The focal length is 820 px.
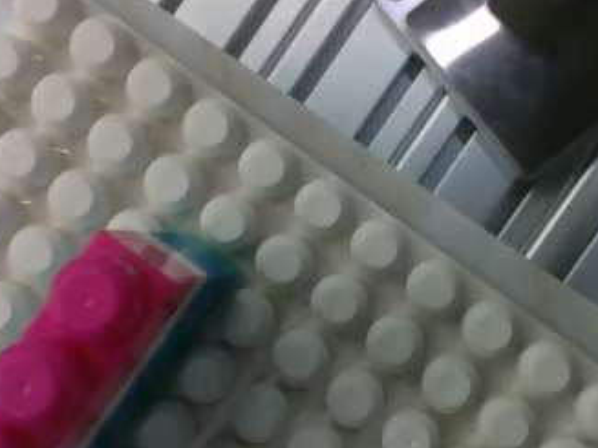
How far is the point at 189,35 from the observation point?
42.6 centimetres

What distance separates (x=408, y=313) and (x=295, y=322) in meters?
0.05

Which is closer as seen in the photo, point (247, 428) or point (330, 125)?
point (247, 428)

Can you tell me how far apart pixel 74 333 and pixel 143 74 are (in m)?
0.17

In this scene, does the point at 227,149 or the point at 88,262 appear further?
the point at 227,149

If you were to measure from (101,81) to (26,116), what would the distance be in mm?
39

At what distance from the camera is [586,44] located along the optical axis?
39.6 cm

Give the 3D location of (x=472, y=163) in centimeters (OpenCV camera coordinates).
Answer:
(8.8, -3.1, 41.5)

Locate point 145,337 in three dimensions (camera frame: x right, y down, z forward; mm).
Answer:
(-51, 38, 280)

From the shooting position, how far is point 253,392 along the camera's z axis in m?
0.39

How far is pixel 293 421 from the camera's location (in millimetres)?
386

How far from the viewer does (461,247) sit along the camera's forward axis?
0.41 m

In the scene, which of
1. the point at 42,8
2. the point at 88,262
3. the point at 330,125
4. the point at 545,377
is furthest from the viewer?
the point at 330,125

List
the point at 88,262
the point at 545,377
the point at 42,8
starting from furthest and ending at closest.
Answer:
the point at 42,8, the point at 545,377, the point at 88,262

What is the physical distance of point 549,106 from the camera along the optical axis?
1.302 ft

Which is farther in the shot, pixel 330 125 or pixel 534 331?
pixel 330 125

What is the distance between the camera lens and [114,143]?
389 millimetres

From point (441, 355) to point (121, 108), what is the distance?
0.19m

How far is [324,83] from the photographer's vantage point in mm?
423

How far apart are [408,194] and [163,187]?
0.396 ft

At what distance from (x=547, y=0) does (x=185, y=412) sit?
0.864 feet

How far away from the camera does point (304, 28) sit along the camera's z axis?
1.393 ft

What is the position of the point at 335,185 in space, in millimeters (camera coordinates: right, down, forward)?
(17, -18, 383)
